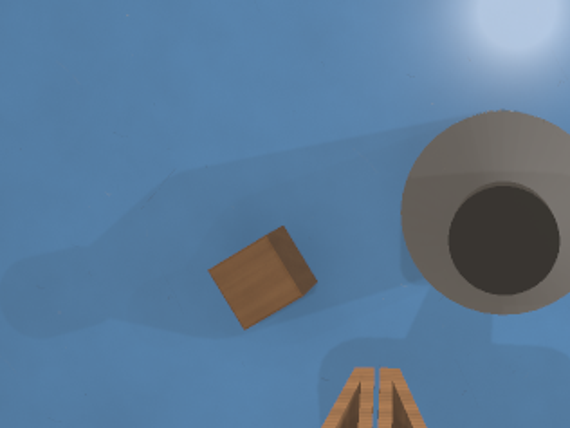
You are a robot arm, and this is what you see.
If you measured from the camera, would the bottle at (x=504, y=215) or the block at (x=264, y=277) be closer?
Looks like the bottle.
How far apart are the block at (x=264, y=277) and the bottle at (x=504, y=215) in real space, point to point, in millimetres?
I'd say 185 millimetres.
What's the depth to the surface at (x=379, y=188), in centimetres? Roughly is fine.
I'd say 39 centimetres.
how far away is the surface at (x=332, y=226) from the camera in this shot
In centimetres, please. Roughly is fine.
Roughly 40 centimetres.
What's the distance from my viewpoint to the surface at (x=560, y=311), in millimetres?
Looks like 375 millimetres.
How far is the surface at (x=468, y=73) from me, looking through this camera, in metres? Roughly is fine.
It's roughly 0.37 metres from the lens.
